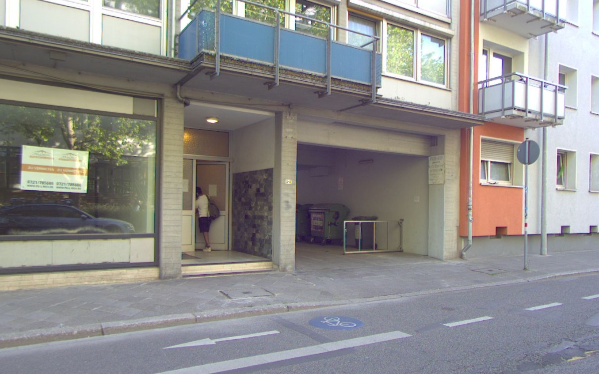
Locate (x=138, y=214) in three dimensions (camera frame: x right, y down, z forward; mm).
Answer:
(-3375, 561, 8917)

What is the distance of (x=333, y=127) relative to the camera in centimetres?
1097

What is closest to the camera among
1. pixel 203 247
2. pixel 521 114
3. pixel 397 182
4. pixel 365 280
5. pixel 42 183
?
pixel 42 183

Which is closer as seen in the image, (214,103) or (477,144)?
(214,103)

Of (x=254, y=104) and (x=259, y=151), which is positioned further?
(x=259, y=151)

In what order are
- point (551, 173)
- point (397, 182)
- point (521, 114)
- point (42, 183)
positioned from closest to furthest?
1. point (42, 183)
2. point (521, 114)
3. point (397, 182)
4. point (551, 173)

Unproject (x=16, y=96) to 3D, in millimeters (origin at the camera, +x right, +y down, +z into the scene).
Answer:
(-4583, -1398, 6875)

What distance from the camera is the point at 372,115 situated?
10905 mm

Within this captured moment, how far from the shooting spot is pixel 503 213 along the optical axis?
13.5m

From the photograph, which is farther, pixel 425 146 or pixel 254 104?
pixel 425 146

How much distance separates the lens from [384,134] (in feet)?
39.1

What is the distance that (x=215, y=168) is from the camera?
454 inches

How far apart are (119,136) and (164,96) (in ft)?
10.8

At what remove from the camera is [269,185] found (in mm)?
9583

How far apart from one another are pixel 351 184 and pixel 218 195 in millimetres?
5932

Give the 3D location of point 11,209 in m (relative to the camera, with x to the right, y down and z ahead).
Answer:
(-12.48, 0.92, 18.29)

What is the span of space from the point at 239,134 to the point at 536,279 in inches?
298

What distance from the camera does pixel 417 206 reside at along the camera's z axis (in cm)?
1322

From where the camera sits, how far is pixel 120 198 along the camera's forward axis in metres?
11.1

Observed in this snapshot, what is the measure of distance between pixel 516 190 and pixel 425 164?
334 centimetres

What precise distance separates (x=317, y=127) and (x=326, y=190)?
6.52 meters

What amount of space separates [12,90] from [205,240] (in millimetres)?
5458

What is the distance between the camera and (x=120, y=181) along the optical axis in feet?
36.7
